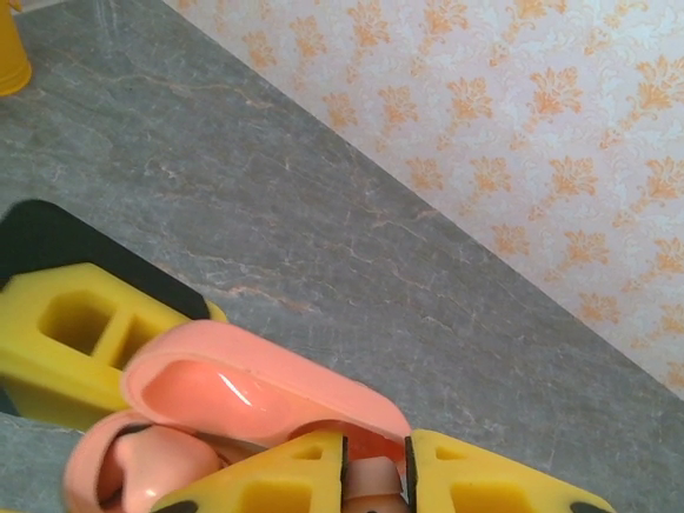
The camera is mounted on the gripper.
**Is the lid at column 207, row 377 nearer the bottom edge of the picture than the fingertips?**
No.

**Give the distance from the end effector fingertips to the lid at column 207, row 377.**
Straight-line range from the fingertips to the lid at column 207, row 377: 0.038 m.

